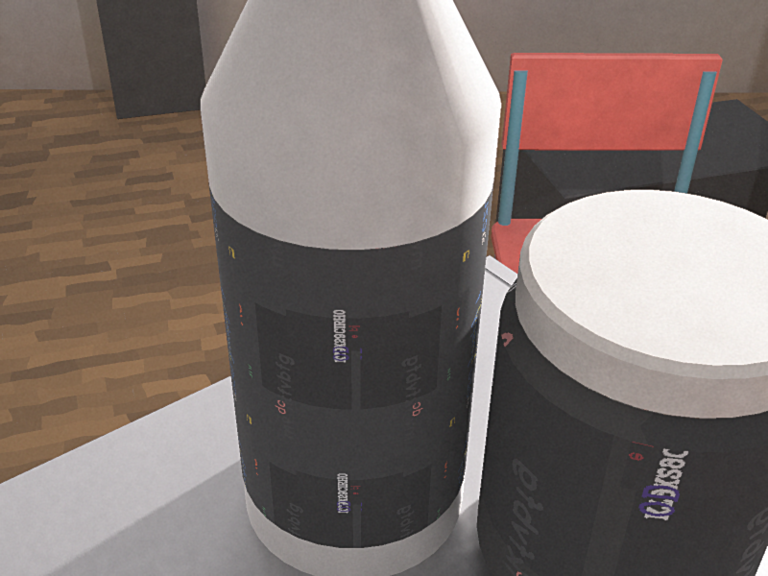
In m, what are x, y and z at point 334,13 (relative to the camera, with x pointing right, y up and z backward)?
(-0.010, 0.054, -0.180)

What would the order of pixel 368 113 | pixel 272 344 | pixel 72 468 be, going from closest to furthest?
pixel 368 113 < pixel 272 344 < pixel 72 468

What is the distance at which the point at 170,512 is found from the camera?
0.933ft

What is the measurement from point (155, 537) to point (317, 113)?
0.154 m

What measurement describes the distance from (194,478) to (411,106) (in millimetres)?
161

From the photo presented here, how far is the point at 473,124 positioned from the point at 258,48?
0.047 meters

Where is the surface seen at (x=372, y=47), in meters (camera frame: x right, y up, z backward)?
(-0.002, 0.047, -0.182)

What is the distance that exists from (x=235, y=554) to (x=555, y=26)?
11.465 feet

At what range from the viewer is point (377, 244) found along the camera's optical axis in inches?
7.72

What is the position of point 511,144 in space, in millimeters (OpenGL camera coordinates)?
(265, 299, -1927)

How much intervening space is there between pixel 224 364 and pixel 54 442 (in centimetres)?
44.8

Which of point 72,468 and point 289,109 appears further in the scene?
point 72,468

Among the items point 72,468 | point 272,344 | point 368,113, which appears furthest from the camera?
point 72,468

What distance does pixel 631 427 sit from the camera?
19.8 centimetres

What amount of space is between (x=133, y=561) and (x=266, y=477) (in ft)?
0.172

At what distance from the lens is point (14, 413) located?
220.4 cm

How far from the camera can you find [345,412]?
22.5cm

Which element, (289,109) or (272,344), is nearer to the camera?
(289,109)

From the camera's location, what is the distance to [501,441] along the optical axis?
0.234m

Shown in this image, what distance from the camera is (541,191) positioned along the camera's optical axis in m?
2.507

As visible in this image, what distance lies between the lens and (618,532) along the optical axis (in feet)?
0.704

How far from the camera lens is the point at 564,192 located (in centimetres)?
239.5

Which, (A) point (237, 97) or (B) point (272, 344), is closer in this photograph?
(A) point (237, 97)
